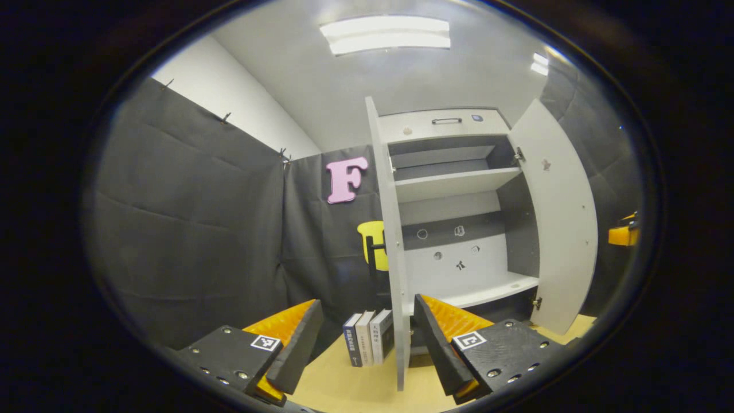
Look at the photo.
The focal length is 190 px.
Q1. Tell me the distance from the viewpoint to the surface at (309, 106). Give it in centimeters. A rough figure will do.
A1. Its depth is about 30 centimeters.

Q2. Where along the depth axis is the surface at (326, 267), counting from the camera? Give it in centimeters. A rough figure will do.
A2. Around 18 centimeters.

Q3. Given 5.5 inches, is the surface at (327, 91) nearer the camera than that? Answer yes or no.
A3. No.

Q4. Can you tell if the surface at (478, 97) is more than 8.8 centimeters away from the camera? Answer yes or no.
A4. Yes.

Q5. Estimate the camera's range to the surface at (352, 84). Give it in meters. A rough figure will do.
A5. 0.29 meters or so.

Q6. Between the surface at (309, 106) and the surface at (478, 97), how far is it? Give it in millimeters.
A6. Roughly 321 millimeters.

